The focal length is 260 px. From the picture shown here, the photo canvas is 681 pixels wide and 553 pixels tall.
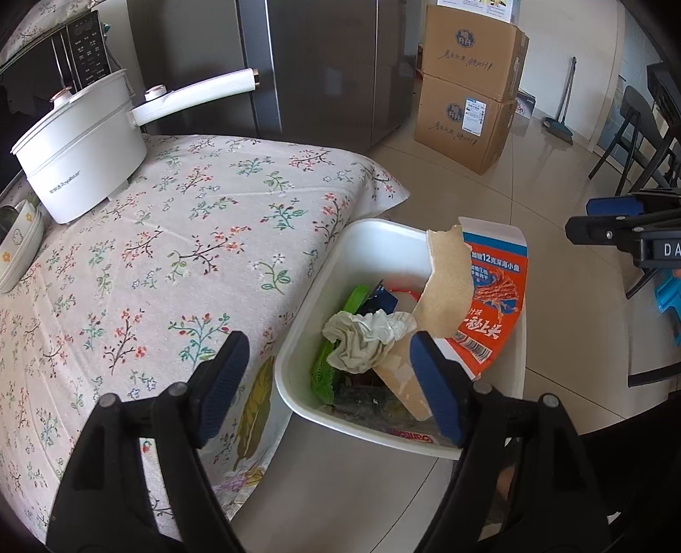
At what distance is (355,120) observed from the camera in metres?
0.63

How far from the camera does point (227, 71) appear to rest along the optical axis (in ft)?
1.18

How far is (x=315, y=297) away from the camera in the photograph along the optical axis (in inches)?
9.46

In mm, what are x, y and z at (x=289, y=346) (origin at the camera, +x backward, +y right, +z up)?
(-212, -42, -58)

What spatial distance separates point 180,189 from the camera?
0.27m

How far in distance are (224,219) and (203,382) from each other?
19.3 centimetres

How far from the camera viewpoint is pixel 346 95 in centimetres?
53.2

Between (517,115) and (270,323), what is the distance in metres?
2.37

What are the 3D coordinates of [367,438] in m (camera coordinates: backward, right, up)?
(-0.170, 0.022, -0.121)

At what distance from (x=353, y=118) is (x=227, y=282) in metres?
0.62

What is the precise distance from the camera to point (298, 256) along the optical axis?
0.20 metres

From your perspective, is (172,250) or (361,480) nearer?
(172,250)

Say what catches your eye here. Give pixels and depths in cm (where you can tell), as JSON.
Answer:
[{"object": "white bin", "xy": [306, 315], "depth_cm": 22.9}, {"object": "torn carton", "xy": [490, 307]}]

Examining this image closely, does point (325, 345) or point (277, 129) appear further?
point (277, 129)

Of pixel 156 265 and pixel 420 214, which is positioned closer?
pixel 156 265

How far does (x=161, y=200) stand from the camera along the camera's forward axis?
0.839ft

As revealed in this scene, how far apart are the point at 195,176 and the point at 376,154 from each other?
729 millimetres

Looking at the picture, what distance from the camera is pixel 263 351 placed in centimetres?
17.0
